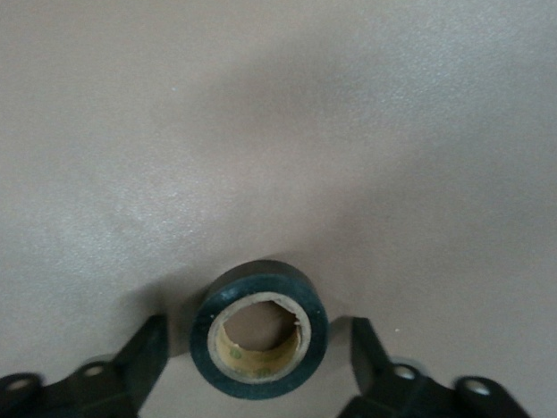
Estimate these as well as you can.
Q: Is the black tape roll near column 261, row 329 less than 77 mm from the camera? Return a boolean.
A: false
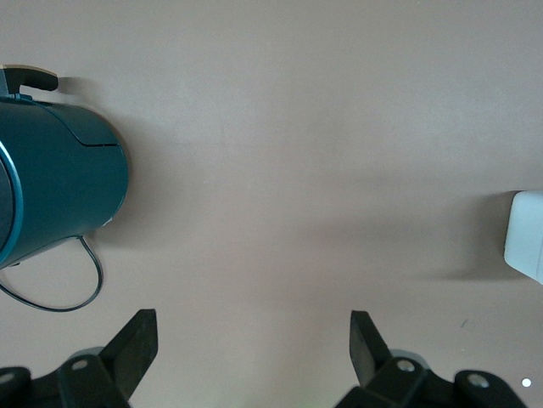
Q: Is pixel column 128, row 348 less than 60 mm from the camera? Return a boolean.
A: false
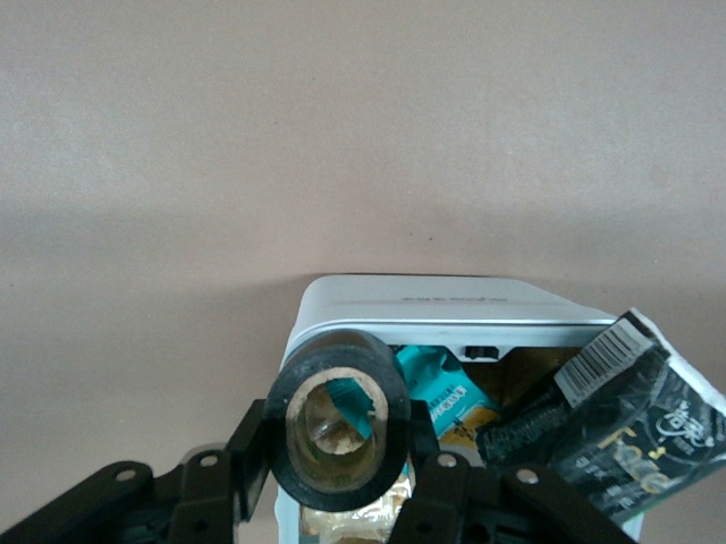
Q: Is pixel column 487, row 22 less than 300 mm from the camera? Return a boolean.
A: true
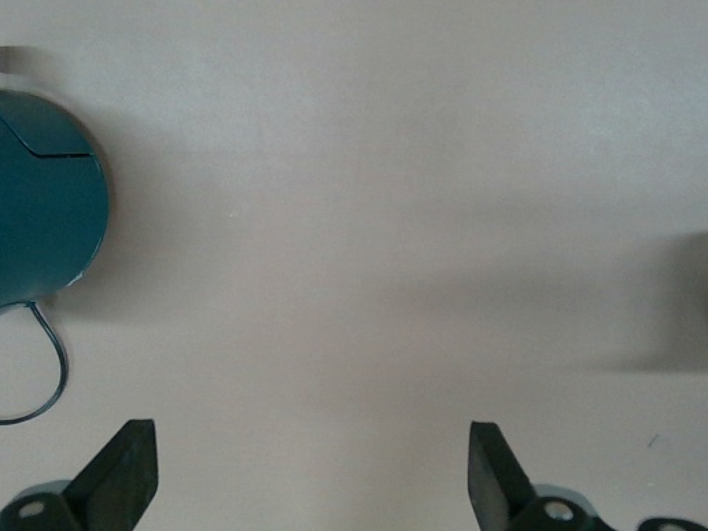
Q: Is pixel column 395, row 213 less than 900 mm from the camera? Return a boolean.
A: true
